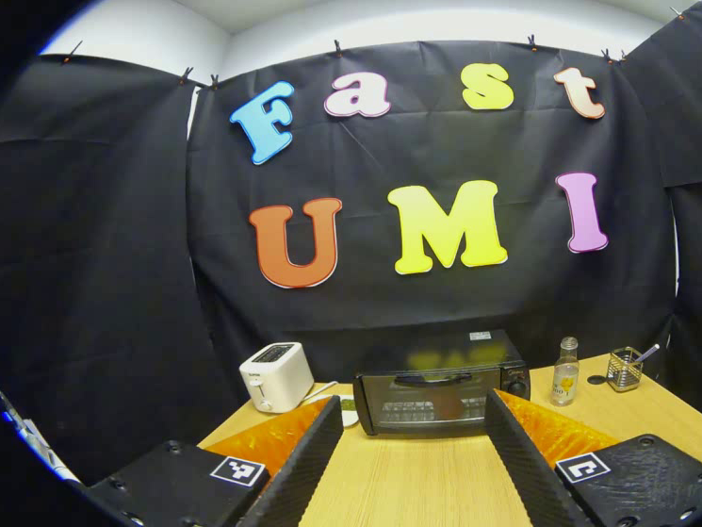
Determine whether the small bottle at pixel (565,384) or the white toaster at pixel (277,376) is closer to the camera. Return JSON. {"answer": "small bottle"}
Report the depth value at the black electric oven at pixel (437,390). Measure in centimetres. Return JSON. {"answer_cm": 48.7}
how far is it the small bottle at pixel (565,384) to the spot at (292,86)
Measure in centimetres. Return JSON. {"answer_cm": 135.3}
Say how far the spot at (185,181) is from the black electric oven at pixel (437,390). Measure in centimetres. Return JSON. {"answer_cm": 104.2}
